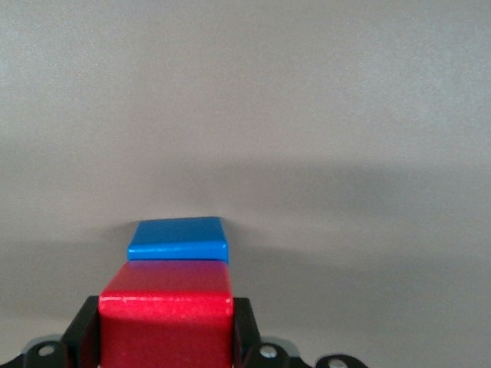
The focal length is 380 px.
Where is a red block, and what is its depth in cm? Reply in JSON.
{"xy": [165, 335], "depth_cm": 14.4}
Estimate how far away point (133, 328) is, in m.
0.144
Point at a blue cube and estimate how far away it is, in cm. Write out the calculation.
Pixel: (179, 239)
Edges: (132, 237), (226, 240)
Apparent size = sqrt((226 - 132)^2 + (240 - 237)^2) = 94 px
Physical size: about 5.0 cm
Depth = focal length * physical size / apparent size = 380 * 5.0 / 94 = 20.2 cm
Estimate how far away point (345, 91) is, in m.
0.224
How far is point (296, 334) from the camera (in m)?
0.247
